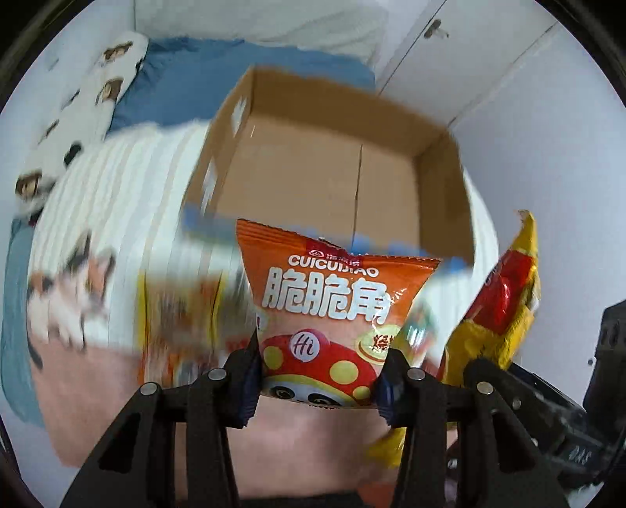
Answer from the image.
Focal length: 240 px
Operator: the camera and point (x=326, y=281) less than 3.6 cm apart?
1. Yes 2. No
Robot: 2.
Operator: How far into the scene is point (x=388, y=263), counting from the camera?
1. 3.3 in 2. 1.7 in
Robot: 1.
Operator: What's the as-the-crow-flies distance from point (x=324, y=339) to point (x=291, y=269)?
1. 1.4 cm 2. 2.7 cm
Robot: 2.
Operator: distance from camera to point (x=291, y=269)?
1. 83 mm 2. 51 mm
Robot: 1.
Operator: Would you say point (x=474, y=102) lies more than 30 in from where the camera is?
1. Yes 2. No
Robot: 1.
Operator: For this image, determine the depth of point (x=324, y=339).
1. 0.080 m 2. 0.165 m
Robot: 1.
